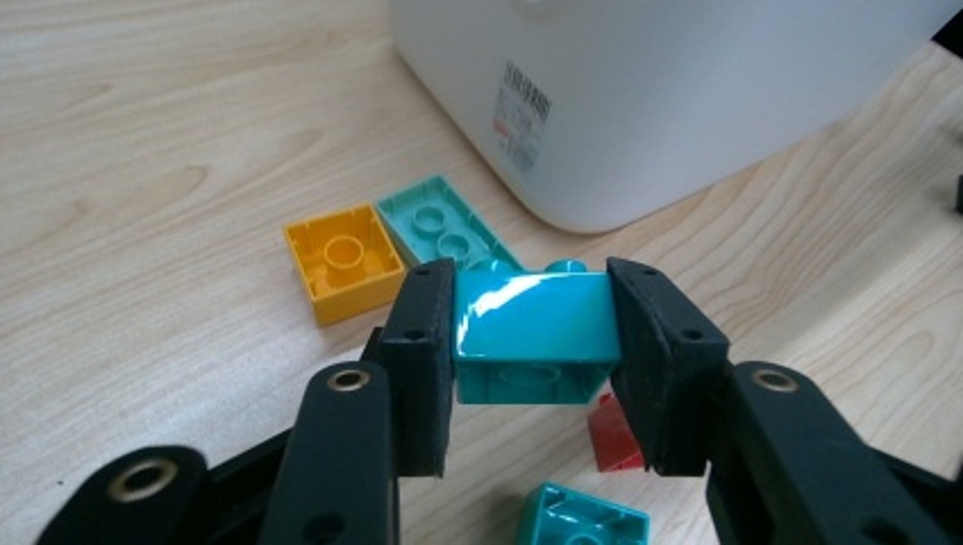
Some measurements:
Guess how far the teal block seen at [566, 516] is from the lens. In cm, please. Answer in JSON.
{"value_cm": 13.8}
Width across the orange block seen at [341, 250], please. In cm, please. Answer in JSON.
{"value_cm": 3.1}
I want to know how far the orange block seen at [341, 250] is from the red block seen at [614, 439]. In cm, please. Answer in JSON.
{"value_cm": 10.9}
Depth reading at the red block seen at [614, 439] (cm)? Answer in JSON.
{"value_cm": 15.7}
